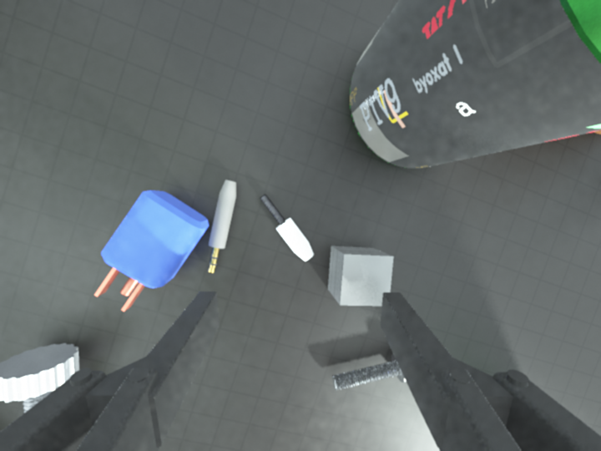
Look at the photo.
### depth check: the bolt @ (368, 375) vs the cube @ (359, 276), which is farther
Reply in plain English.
Ranking the bolt @ (368, 375) and the cube @ (359, 276) by depth, the farther comes out as the bolt.

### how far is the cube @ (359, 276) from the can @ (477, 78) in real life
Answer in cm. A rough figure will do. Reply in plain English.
The can @ (477, 78) and the cube @ (359, 276) are 9 centimeters apart.

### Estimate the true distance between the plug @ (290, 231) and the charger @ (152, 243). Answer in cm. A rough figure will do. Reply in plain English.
A straight line from the plug @ (290, 231) to the charger @ (152, 243) would be 6 centimeters long.

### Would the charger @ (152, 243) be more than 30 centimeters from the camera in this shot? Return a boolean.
False

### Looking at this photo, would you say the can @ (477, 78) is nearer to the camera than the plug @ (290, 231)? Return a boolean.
True

